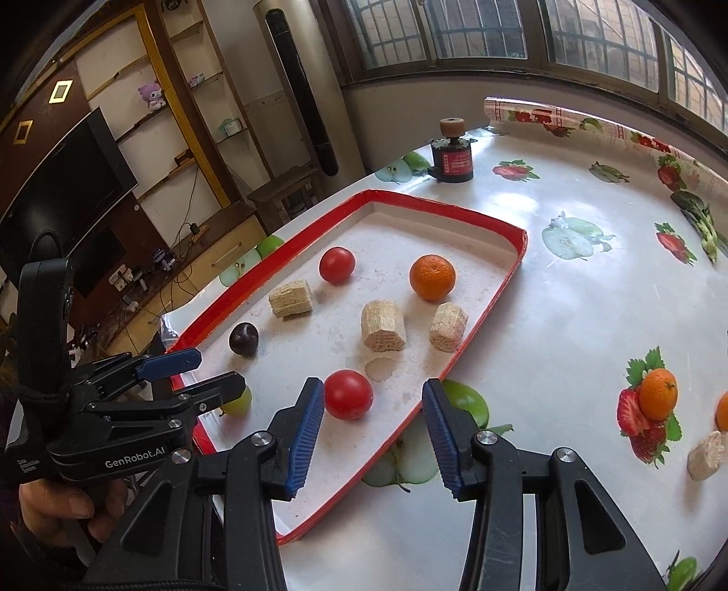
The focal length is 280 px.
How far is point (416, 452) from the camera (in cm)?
15.7
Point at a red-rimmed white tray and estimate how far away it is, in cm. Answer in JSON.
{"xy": [387, 228], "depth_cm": 30.7}
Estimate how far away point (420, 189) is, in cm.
36.2
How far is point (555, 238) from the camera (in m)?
0.24
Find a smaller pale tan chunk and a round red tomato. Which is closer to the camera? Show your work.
Smaller pale tan chunk: pixel (382, 321), depth: about 19.1 cm
Round red tomato: pixel (347, 390), depth: about 16.3 cm
Comparison: 16.3 < 19.1
Closer: round red tomato
